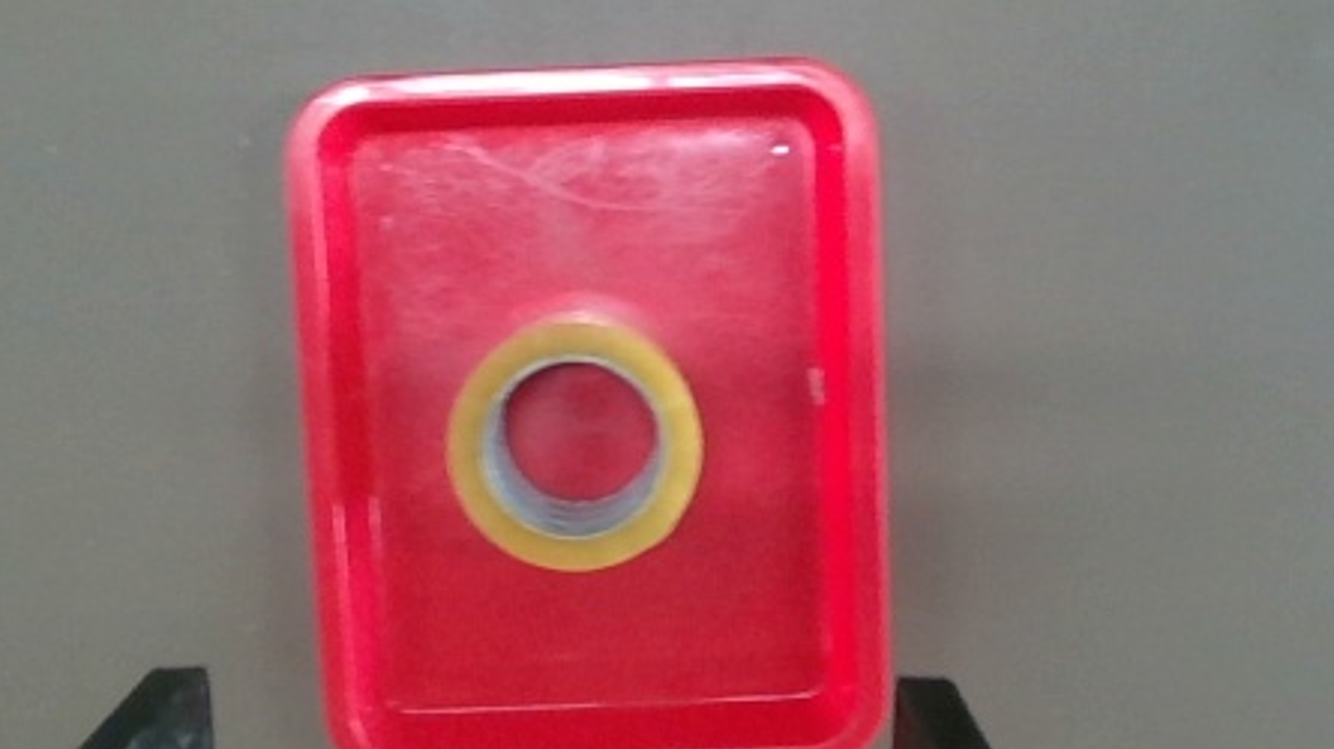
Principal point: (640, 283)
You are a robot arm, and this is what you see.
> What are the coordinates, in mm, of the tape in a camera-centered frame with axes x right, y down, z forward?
(-28, 112, 515)
